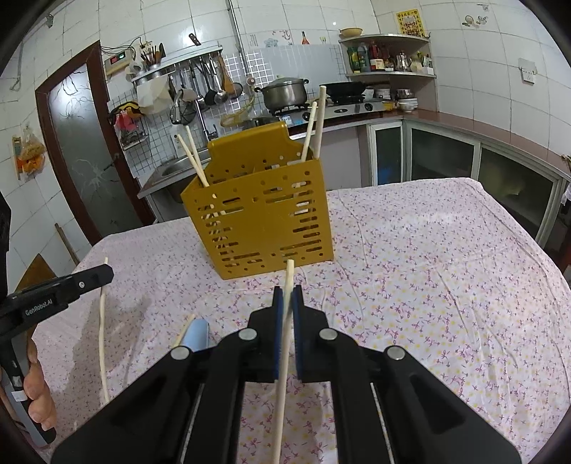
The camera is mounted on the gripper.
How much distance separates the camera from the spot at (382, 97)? Approximately 1.413 m
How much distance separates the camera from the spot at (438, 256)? Approximately 0.226 m
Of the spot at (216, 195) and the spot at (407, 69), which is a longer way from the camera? The spot at (407, 69)
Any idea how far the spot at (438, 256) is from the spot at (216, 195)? Approximately 0.272 m
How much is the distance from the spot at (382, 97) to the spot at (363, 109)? Approximately 0.617 m
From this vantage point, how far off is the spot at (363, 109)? Approximately 1.071 m
